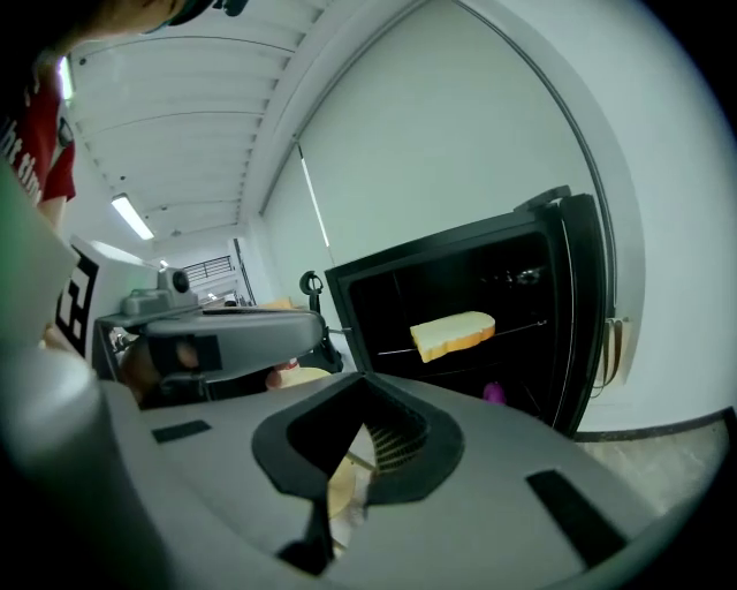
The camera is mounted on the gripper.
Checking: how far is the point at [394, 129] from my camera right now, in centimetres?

That's 77 centimetres.

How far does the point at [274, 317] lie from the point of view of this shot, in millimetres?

Close to 90 millimetres.

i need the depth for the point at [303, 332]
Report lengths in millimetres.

That's 97 millimetres.

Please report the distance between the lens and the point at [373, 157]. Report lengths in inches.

About 36 inches.

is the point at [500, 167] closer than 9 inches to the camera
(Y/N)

N.

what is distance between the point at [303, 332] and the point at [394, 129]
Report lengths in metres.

1.16 metres

